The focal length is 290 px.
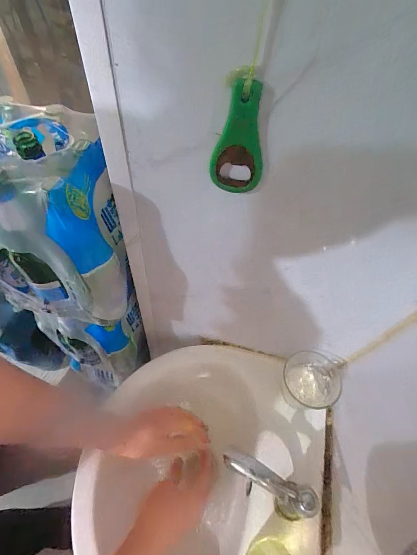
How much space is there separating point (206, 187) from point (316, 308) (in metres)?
0.235

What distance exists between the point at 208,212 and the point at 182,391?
15.12 inches

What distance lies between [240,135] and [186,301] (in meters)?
0.300

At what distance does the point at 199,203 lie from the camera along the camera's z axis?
29.4 cm

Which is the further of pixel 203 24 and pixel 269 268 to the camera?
pixel 269 268

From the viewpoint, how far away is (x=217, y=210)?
0.975ft

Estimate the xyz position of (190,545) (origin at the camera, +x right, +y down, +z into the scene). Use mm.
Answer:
(-26, 371, 412)

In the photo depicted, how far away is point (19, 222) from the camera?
31.3 centimetres

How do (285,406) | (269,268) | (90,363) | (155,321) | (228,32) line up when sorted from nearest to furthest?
1. (228,32)
2. (269,268)
3. (285,406)
4. (155,321)
5. (90,363)

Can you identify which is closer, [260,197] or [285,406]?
[260,197]

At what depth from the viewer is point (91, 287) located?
14.90 inches

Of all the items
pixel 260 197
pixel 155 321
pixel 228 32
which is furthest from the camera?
pixel 155 321

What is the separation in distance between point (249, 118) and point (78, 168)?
0.211 meters

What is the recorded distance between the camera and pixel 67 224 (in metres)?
0.301

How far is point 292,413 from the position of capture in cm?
49.5

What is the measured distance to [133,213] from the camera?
345 mm

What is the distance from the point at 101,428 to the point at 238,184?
0.378 meters

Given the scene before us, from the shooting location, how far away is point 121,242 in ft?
1.326

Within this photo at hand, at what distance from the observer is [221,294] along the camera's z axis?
433 mm

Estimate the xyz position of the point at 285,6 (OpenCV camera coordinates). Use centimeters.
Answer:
(4.4, -15.4, 16.1)

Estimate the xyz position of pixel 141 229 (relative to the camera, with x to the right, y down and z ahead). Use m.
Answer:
(-0.085, -0.061, 0.364)

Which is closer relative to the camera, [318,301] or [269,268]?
[269,268]

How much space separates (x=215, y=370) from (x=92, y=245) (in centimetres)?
34.4
